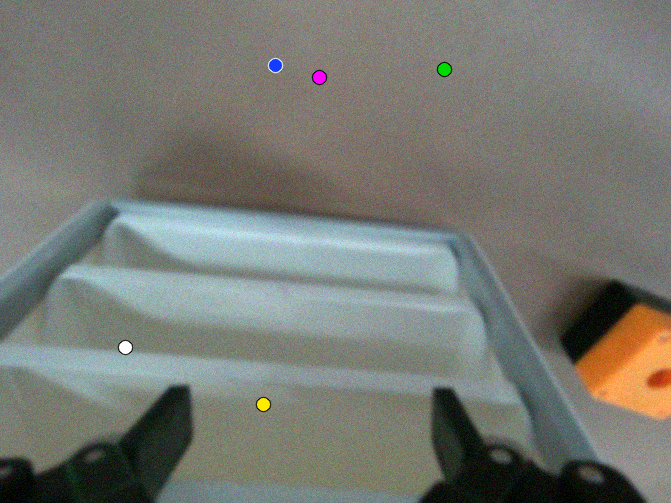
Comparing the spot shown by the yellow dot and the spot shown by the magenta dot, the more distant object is the spot shown by the magenta dot.
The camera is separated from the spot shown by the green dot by 10 inches.
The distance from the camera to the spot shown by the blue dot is 10 inches.
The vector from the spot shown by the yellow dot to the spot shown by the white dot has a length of 5 inches.
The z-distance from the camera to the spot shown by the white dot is 10 inches.
